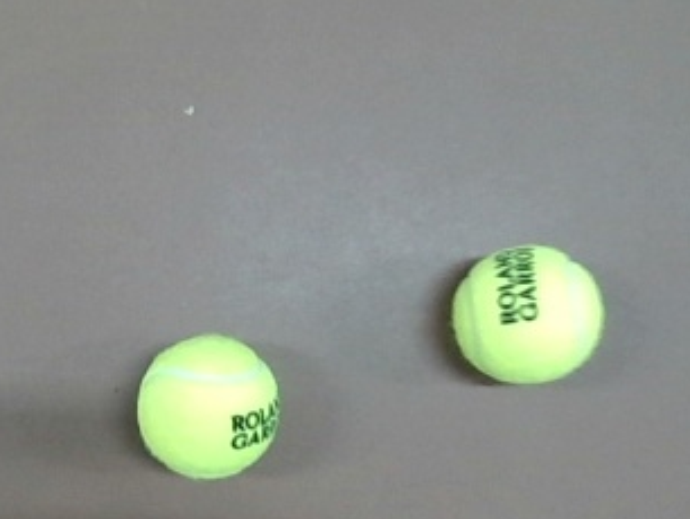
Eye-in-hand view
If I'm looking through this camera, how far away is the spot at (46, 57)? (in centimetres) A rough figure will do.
44 cm
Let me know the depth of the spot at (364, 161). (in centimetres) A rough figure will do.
46 cm
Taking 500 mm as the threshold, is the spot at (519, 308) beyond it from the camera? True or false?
false
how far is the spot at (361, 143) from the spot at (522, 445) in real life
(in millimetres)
177 mm
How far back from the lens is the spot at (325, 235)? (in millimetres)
450 mm
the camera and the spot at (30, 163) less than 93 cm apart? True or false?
true
